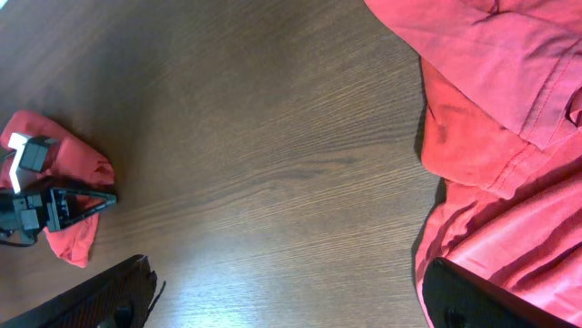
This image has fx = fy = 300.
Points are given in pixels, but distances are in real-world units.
distance from the spot at pixel (80,145) to the spot at pixel (549,194) is roughly 54.7 cm
The segment joining the spot at pixel (166,141) and the spot at pixel (576,232) has a length of 42.4 cm.
Along the camera's viewing axis, the spot at pixel (200,39) is 34.1 cm out.
From the lens, the spot at pixel (80,145) is about 42.7 cm away.
